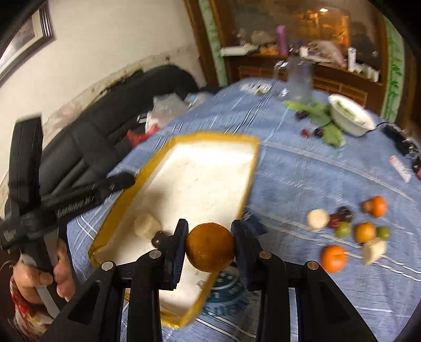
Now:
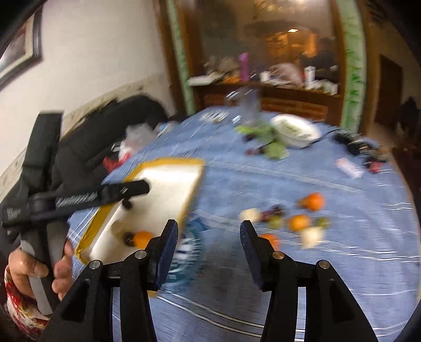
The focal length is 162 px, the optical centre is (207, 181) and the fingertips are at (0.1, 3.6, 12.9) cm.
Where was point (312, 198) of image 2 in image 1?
[377, 202]
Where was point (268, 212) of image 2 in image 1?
[337, 215]
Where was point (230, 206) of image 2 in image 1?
[289, 203]
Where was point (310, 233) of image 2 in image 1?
[373, 245]
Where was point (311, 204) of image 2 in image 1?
[375, 210]
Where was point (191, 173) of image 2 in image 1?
[242, 153]
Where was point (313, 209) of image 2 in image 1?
[376, 215]
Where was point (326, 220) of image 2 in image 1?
[386, 231]
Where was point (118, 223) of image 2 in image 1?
[142, 216]
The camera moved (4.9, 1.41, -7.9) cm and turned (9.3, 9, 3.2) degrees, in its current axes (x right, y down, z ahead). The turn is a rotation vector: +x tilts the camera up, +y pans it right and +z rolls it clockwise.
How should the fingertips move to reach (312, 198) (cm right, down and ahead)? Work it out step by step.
In image 1: (377, 202)
Lens distortion: too large to triangulate
Depth ≈ 25.6 cm
Right of the camera ≈ 19.5 cm
Down from the camera ≈ 3.2 cm
From the fingertips = (right, down, depth) - fingertips = (19.5, 3.2, 25.6) - (0.1, 3.6, 12.9) = (19.4, -0.4, 12.7) cm
Would closing now pinch that exact spot? no
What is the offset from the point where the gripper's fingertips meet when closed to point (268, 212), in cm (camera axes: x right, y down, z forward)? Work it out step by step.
In image 1: (337, 215)
Lens distortion: too large to triangulate
Depth ≈ 26.6 cm
Right of the camera ≈ 10.6 cm
Down from the camera ≈ 5.4 cm
From the fingertips = (right, down, depth) - fingertips = (10.6, 5.4, 26.6) - (0.1, 3.6, 12.9) = (10.5, 1.8, 13.7) cm
Would closing now pinch that exact spot? no
